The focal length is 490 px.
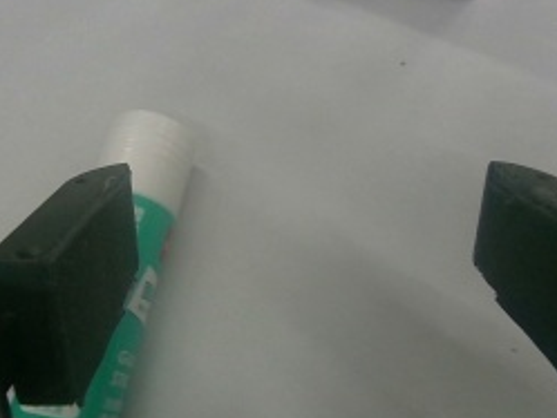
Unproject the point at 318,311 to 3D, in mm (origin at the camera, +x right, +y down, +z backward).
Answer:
(11, 27, -131)

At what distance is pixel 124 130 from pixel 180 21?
73mm

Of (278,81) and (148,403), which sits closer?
(148,403)

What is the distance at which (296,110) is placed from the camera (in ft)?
0.53

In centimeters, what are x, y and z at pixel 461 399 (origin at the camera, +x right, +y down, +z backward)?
(4.4, 4.6, -11.9)

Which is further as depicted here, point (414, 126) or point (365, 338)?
point (414, 126)

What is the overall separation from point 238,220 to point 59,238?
0.255 feet

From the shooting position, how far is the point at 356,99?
0.16 m

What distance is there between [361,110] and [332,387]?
0.284 feet

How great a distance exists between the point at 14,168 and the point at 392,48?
136 mm

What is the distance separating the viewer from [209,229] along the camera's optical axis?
0.474 feet

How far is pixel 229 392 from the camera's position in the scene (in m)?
0.12

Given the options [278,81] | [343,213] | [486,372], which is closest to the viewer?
[486,372]

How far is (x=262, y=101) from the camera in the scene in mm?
164

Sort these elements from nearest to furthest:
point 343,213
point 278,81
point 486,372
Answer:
point 486,372 < point 343,213 < point 278,81

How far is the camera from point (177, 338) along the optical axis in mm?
131

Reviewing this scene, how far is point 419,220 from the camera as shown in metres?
0.14

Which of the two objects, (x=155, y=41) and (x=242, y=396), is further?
(x=155, y=41)

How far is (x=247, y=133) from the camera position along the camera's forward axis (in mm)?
159

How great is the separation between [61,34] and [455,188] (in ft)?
0.52

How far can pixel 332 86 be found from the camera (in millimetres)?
165

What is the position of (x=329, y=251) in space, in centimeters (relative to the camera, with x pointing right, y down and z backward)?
(1.5, 1.2, -13.8)

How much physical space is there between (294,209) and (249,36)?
74 millimetres
